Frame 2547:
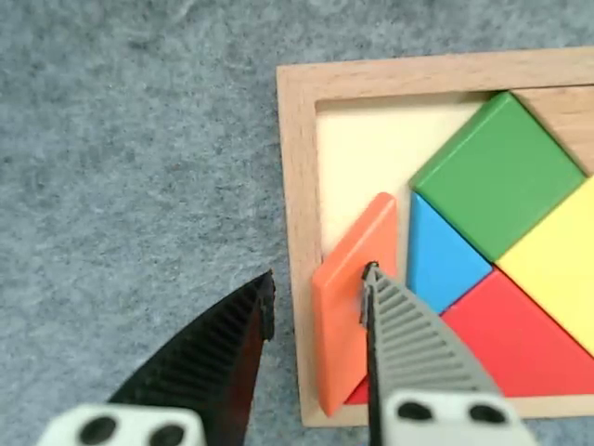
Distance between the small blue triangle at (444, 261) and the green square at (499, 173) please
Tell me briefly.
About 3.0 centimeters apart.

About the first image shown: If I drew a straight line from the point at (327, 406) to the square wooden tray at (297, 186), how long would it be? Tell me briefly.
About 7.4 centimeters apart.

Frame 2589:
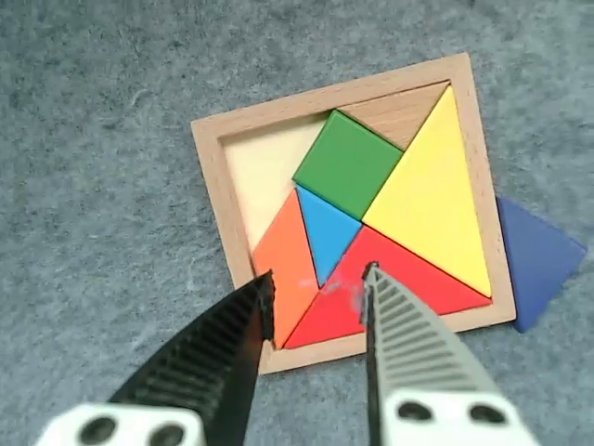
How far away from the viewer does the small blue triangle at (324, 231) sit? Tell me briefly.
The small blue triangle at (324, 231) sits about 18.3 centimeters away.

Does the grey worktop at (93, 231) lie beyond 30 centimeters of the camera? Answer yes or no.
no

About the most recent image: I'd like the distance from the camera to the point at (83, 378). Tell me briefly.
It's about 20.7 centimeters away.

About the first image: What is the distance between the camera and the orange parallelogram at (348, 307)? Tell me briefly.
Around 13.0 centimeters.

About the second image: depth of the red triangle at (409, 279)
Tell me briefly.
Roughly 18.5 centimeters from the viewpoint.

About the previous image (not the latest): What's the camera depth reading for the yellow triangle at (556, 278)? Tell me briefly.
About 12.8 centimeters from the camera.

